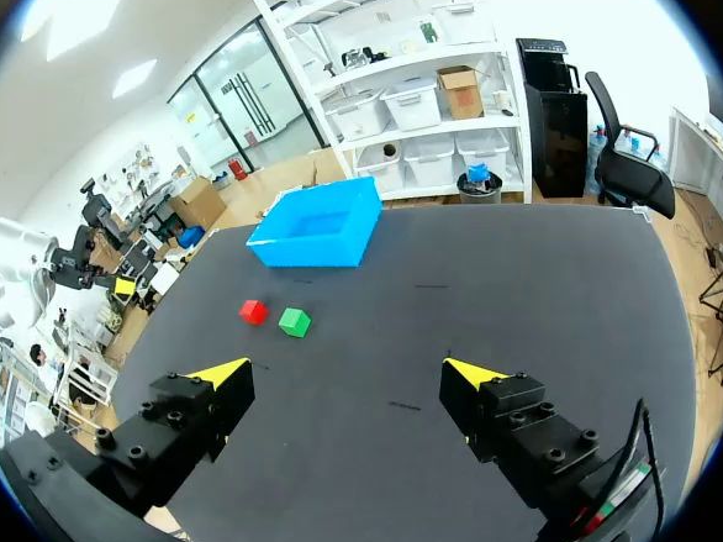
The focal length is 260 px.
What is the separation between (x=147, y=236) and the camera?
287.3 centimetres

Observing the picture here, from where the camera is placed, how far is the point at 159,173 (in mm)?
3504

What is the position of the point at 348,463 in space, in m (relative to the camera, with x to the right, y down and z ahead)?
(-0.013, 0.202, 0.219)

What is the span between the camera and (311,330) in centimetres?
36.5

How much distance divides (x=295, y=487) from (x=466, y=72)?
4.858ft

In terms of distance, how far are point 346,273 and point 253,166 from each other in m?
4.34

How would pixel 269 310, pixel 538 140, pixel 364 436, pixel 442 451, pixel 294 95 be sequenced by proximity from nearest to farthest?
pixel 442 451 < pixel 364 436 < pixel 269 310 < pixel 538 140 < pixel 294 95

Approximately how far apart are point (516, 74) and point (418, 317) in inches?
49.82

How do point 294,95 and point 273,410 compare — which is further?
point 294,95

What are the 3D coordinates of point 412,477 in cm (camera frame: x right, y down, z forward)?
(5.0, 19.8, 19.0)

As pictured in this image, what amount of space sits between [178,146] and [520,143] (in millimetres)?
5260

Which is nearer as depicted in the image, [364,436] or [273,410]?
[364,436]

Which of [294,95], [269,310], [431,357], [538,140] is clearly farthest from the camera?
[294,95]

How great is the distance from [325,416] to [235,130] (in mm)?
4502

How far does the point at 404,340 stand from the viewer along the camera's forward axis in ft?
0.99

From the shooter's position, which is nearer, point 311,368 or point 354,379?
point 354,379

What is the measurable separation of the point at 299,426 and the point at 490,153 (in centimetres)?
147.6

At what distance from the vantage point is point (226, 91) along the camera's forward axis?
9.553ft

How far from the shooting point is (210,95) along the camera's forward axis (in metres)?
2.97

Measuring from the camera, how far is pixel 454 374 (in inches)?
3.75

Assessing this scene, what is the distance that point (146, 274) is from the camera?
2.25m

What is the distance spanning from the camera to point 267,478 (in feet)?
0.74

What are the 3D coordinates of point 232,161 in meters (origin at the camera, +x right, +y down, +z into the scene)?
(-2.169, -1.862, 3.748)
